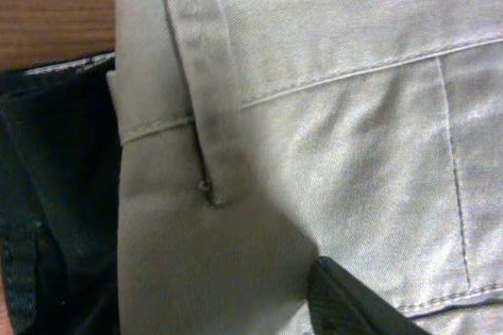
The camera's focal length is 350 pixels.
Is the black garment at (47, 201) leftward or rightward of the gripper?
left

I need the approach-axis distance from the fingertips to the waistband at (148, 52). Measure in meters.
0.014

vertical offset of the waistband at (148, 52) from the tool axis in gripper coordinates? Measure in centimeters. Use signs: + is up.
5.7

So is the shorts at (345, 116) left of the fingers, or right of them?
right

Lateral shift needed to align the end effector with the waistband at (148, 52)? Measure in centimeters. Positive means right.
-1.9

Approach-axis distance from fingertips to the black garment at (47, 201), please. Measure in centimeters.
0.5

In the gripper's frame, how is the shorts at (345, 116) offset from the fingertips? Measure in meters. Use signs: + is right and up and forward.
[0.032, 0.040, 0.015]

